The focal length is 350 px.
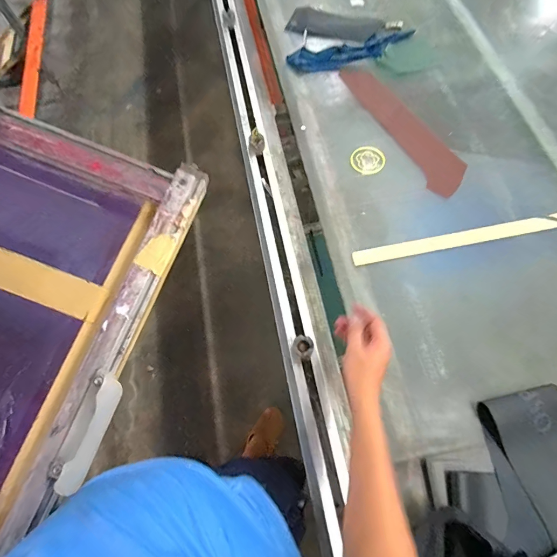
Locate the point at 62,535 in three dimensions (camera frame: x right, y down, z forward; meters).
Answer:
(-0.181, 0.215, 0.296)

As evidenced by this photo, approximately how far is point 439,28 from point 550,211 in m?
0.62

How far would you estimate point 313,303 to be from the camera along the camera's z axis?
27.89 inches

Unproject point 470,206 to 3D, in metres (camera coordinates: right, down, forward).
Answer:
(0.415, -0.155, 0.764)

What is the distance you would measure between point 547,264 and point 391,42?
71.1 centimetres

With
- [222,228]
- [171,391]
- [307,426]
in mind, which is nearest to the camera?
[307,426]

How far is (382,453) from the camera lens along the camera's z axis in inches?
17.10

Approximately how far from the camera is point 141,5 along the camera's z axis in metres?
2.13

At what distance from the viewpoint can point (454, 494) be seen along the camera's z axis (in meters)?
0.54

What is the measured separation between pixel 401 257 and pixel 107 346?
57.3 cm

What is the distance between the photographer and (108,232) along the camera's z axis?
1.519ft

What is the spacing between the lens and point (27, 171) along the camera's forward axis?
460 mm

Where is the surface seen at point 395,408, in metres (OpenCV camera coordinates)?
(0.209, 0.231, 0.630)

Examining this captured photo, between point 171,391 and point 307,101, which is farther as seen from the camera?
point 171,391

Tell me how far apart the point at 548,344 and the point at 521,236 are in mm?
222

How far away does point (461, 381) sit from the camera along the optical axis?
2.068 ft

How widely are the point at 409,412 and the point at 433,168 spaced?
546 mm

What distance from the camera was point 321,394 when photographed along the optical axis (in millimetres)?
619

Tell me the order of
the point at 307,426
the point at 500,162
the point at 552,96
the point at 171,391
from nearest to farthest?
the point at 307,426 → the point at 500,162 → the point at 552,96 → the point at 171,391

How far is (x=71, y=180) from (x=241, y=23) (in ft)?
2.72

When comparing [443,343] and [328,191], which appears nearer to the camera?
[443,343]

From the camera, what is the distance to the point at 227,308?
4.967ft

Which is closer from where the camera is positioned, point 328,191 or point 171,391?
point 328,191
